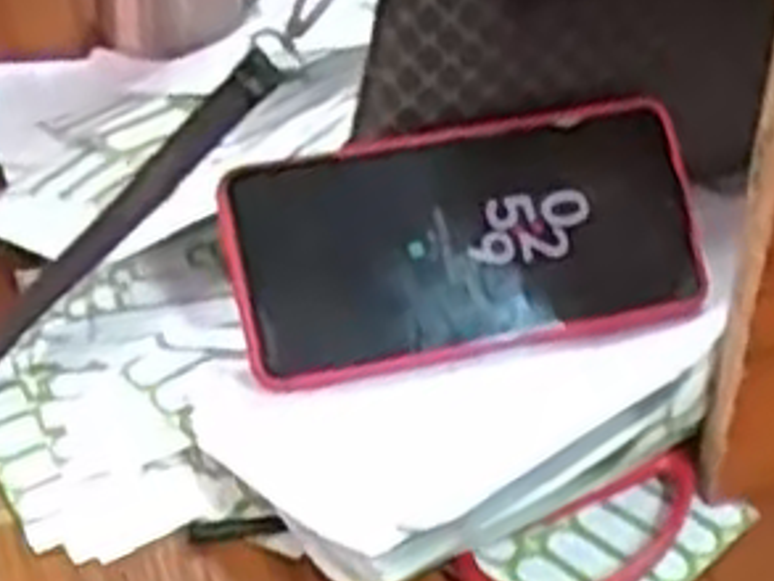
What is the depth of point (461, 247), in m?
0.536
